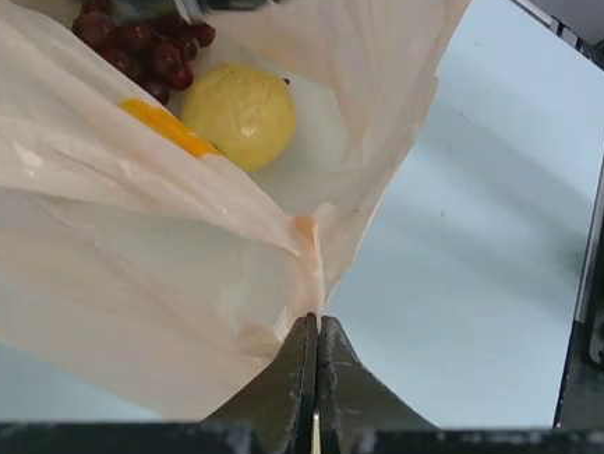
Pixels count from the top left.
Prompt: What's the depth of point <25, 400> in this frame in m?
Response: 0.318 meters

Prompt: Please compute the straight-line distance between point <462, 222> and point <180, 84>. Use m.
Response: 0.259 meters

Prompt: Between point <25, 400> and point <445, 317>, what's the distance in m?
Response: 0.309 meters

